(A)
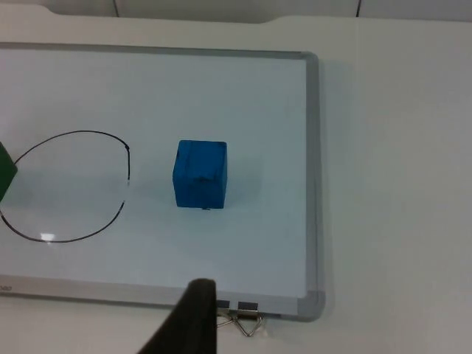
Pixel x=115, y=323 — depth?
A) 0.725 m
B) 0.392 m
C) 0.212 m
B)
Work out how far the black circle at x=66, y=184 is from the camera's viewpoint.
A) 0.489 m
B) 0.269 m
A)
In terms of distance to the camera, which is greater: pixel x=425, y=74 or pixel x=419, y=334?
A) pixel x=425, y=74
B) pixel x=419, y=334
A)
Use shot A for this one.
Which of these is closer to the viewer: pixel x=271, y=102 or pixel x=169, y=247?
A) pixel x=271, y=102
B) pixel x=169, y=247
B)
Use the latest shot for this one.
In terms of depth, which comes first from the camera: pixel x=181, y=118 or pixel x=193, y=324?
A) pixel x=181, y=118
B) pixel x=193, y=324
B)
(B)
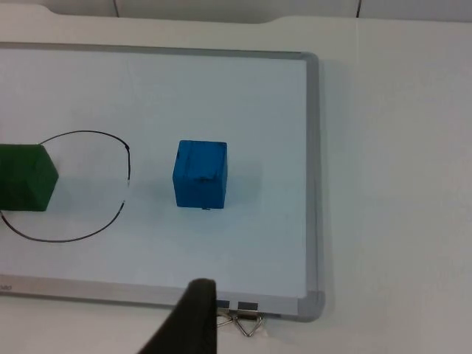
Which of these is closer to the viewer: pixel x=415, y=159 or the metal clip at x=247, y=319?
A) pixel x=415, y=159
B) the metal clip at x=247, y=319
B)
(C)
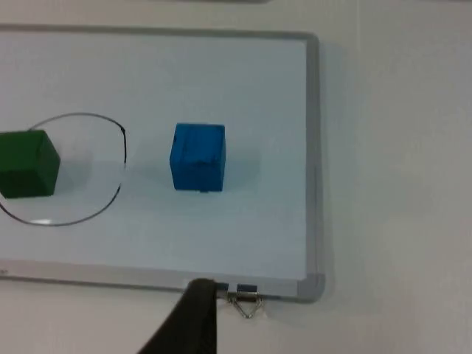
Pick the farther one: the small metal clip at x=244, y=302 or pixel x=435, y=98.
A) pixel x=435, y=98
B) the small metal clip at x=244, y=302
A)
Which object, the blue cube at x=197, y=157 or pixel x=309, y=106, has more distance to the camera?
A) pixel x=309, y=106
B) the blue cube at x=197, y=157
A)
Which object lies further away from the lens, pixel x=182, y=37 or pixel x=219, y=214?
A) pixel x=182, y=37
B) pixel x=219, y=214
A)
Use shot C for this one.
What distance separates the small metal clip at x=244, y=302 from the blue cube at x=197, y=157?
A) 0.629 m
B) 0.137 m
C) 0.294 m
B)
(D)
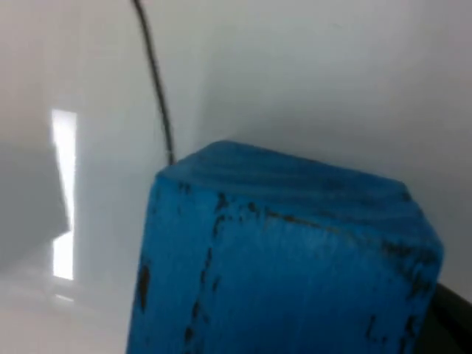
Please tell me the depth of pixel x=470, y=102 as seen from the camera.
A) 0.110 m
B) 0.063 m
A)
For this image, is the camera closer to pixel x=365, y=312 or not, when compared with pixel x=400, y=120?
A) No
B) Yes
B)
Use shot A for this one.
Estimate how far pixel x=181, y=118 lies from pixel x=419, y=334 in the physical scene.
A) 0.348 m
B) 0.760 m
A)
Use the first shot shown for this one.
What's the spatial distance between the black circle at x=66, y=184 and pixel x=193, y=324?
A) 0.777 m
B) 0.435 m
B)
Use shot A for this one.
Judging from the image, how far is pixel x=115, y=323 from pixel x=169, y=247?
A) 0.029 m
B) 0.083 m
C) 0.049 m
B)
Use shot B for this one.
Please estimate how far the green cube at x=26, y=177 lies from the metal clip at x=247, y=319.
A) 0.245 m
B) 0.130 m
A)
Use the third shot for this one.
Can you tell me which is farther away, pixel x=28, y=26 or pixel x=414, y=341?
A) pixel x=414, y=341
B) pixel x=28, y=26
B)
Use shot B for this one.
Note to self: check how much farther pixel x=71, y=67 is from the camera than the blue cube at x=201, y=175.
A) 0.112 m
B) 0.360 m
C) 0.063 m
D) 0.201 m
D)
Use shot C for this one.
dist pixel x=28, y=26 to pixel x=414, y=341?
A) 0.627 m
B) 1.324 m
A)
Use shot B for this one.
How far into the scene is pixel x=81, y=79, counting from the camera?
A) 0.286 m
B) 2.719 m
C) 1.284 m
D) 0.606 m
D)
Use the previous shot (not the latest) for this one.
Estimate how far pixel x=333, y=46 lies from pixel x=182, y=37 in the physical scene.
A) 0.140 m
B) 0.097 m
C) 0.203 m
C)
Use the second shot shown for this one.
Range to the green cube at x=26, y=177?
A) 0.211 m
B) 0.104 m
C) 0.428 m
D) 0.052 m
C)
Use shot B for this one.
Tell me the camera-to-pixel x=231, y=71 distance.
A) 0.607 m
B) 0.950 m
A)
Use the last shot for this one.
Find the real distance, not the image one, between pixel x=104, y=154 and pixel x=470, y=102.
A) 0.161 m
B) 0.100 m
B)
